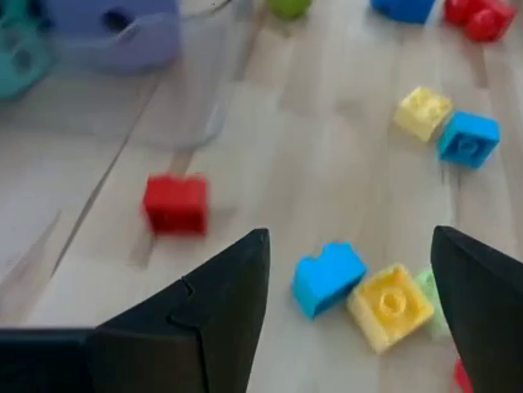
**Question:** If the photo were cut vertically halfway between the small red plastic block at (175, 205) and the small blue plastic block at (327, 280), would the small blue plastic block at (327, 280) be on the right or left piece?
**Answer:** right

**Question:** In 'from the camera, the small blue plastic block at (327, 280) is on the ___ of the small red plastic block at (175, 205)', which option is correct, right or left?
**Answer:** right

